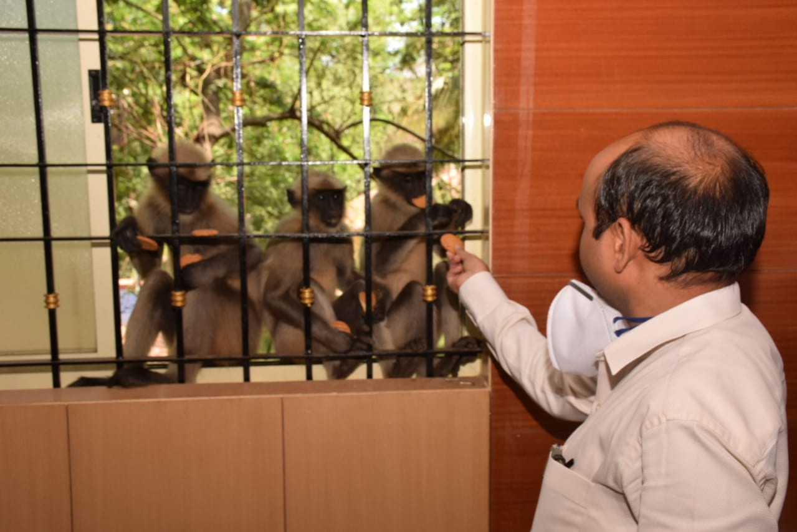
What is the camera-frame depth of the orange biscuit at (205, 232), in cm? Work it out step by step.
Opposite edges: (191, 233), (218, 232)
True span across the view ≈ 10.9 cm
Span in the image = √((218 - 191)² + (233 - 232)²) = 27 px
Focal length ≈ 650 px
Depth = focal length × true span / span in the image = 650 × 10.9 / 27 = 262.4 cm
